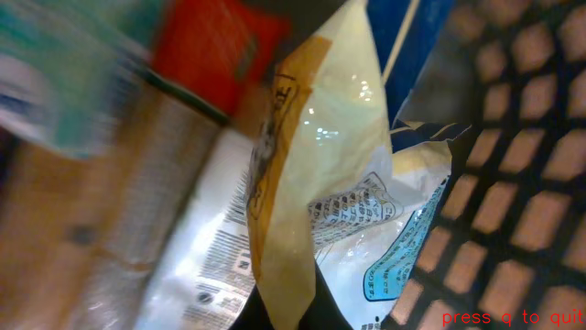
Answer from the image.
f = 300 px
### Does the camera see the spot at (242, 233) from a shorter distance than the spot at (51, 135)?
No

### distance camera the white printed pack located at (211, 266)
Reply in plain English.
Roughly 13.8 cm from the viewpoint.

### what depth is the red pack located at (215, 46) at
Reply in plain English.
Approximately 13.2 cm.

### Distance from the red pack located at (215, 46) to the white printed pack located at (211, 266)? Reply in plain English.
10.0 cm

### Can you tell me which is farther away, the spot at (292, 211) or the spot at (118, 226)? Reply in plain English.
I'd go with the spot at (118, 226).

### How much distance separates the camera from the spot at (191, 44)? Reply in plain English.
I'd say 12.6 cm.

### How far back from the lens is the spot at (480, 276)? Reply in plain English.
15.0 cm or so.

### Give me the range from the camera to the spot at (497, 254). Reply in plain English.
Roughly 14.8 cm.

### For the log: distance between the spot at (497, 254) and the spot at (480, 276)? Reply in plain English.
Roughly 1.5 cm in a straight line.

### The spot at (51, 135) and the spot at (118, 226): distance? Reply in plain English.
My estimate is 4.7 cm.

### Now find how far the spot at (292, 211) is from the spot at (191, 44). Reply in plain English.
About 9.1 cm apart.

